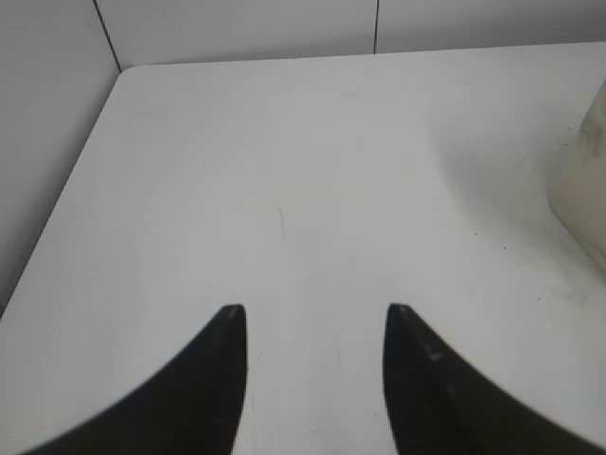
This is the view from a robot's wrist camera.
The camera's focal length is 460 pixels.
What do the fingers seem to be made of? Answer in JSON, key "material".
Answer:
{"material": "plastic or rubber"}
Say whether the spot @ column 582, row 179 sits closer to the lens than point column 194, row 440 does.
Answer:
Nope
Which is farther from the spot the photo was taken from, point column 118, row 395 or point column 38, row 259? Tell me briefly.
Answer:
Point column 38, row 259, it's more distant.
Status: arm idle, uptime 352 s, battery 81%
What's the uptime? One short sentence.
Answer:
The uptime is 352 s.
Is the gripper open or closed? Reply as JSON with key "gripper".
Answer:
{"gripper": "open"}
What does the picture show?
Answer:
Two dark gripper fingers reach over a mostly bare white surface, with part of a beige object at the right edge.
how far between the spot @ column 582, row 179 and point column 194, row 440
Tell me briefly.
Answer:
Roughly 0.404 metres in a straight line.
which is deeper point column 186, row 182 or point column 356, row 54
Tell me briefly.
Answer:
Farther: point column 356, row 54
